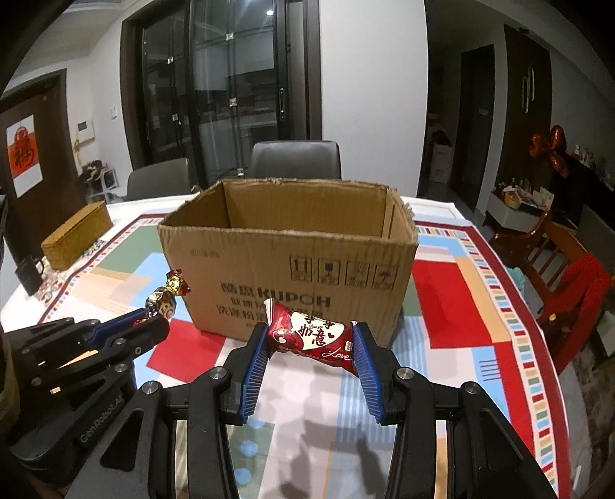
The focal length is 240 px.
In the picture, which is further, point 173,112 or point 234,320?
point 173,112

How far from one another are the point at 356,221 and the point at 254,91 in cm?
137.3

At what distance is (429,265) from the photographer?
371 mm

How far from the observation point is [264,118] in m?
1.252

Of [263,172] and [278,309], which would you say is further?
[263,172]

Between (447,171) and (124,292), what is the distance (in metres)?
3.654

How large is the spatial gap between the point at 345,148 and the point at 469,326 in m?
1.193

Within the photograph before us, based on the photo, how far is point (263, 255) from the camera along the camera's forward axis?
0.580 ft

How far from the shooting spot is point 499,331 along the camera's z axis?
247 millimetres

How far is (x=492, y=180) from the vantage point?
1.773 meters

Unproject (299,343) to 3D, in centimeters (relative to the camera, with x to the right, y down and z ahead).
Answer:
(-0.5, 3.8, 10.8)

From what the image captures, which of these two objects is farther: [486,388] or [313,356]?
[486,388]

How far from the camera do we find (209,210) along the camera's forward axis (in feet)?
0.905

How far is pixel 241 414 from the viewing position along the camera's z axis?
0.061m

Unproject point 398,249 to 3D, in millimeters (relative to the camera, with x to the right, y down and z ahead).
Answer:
(59, -10, 153)

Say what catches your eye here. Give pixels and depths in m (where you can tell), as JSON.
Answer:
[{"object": "box", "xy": [288, 253], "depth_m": 0.172}, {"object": "dark mug", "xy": [29, 275]}, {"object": "worktop", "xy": [461, 307], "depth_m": 0.291}, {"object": "red packet", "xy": [311, 334], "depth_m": 0.110}, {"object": "woven basket", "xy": [77, 240]}]

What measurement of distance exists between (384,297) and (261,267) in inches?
3.91

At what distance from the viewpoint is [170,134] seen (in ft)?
4.537
